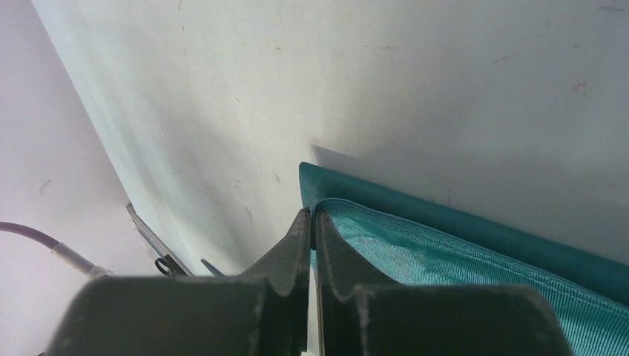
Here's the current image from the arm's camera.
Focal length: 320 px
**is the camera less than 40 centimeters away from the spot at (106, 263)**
No

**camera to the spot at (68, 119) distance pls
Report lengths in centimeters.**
Roughly 62.0 centimeters

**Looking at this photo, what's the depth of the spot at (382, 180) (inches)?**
Roughly 5.5 inches

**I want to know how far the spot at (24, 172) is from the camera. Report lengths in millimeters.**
Roughly 600 millimeters

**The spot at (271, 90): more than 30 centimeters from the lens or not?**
No

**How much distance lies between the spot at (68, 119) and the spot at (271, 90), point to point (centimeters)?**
Roughly 65.3 centimeters

